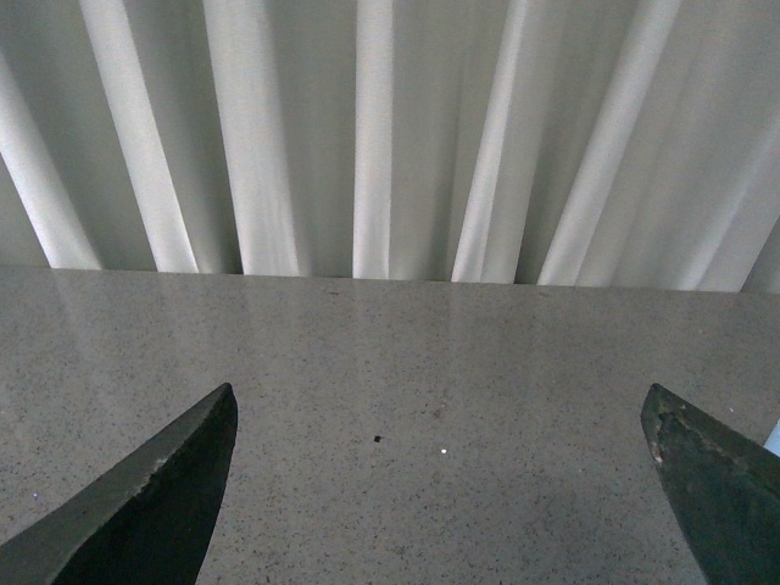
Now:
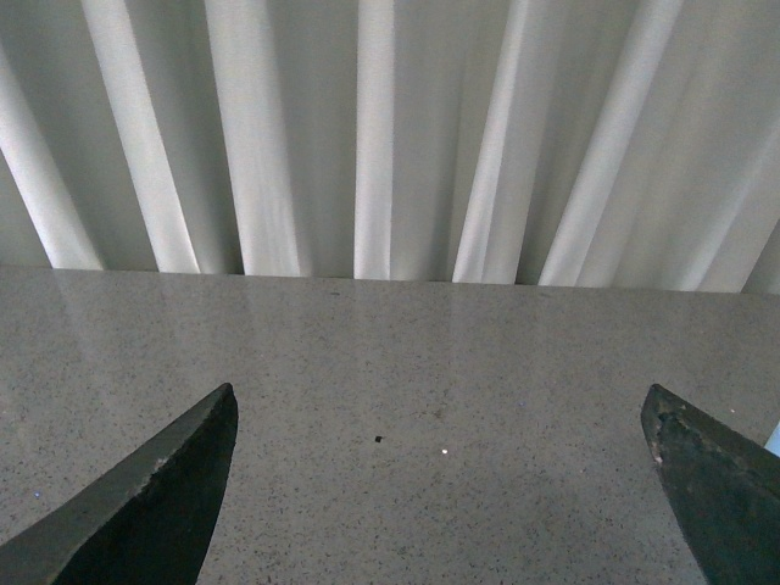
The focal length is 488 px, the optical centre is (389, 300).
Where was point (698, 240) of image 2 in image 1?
[698, 239]
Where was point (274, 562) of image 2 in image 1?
[273, 562]
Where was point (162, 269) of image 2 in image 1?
[161, 269]
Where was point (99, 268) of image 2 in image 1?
[97, 268]
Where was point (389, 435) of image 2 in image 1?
[388, 435]
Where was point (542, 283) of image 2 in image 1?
[542, 282]
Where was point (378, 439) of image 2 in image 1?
[377, 439]
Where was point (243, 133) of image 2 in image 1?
[241, 132]
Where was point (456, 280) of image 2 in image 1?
[455, 280]
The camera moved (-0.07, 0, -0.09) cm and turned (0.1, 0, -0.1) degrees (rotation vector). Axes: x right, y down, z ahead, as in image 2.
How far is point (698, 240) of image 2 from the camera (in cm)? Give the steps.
Same point in image 1: (698, 239)
Lens distortion: small
Corrected for the turn = (698, 239) rotated by (-0.1, 0, 0.1) degrees = (698, 240)
Shift in x = 698 - 698 = 0 px, too small to triangulate
Depth: about 63.7 cm
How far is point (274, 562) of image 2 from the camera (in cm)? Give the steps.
Same point in image 1: (273, 562)
Lens distortion: small
Corrected for the turn = (273, 562) rotated by (-0.1, 0, 0.1) degrees = (272, 563)
Shift in x = 272 - 274 = -2 px, too small to triangulate
Depth: about 33.5 cm
